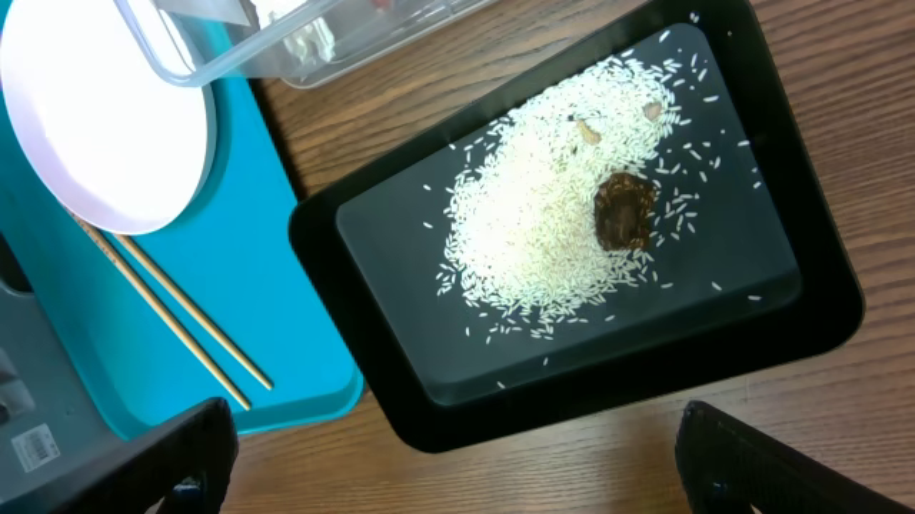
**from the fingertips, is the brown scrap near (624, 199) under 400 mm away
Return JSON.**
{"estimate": true}

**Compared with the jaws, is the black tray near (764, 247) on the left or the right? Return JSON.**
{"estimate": "right"}

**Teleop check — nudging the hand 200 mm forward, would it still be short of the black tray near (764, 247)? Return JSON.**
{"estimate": false}

